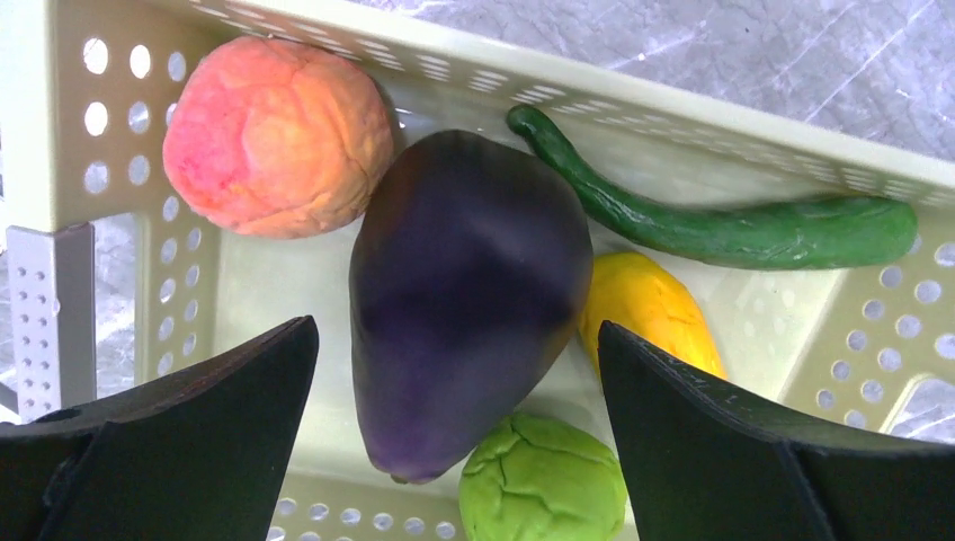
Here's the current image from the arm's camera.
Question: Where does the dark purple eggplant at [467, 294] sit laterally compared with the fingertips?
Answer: 0.4 cm right

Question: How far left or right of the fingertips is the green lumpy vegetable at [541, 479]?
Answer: 3.1 cm right

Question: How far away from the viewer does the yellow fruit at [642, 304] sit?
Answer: 17.6 cm

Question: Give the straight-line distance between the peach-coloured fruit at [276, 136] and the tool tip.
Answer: 7.4 cm

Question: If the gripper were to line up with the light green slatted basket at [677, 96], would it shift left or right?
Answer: Right

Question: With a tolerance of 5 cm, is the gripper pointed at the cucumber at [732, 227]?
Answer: No

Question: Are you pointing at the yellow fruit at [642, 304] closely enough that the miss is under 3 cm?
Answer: No

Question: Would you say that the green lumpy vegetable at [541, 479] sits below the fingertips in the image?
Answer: Yes

